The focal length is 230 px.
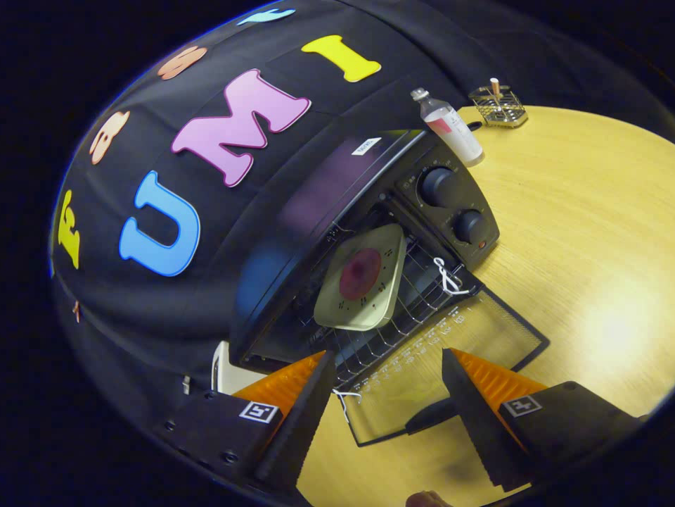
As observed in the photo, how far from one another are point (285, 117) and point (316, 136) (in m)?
0.119

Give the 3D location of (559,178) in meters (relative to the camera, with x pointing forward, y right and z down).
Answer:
(0.202, 0.315, -0.138)

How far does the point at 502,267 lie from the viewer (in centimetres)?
23.7

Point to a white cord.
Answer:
(448, 282)

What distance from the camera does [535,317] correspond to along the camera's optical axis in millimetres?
172

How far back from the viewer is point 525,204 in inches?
9.56

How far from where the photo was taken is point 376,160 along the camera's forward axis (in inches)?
6.74

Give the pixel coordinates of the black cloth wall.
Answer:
(138,141)

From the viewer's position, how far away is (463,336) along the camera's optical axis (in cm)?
23.3

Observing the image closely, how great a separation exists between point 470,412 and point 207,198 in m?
0.726

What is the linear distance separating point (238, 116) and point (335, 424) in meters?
0.848

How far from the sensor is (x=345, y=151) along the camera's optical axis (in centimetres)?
26.1

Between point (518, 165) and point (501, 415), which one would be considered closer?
point (501, 415)

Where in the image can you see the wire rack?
(413, 296)

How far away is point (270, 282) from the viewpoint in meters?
0.207

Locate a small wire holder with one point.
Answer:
(498, 109)

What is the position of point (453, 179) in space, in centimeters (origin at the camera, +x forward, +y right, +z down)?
(16.0, 9.0, -7.1)

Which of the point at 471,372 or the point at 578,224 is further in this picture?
the point at 578,224

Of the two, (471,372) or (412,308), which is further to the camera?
(412,308)

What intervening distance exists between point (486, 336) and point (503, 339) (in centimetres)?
2.2

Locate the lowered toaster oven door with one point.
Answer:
[415,379]

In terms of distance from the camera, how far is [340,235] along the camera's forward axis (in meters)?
0.169

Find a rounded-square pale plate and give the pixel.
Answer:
(360, 278)
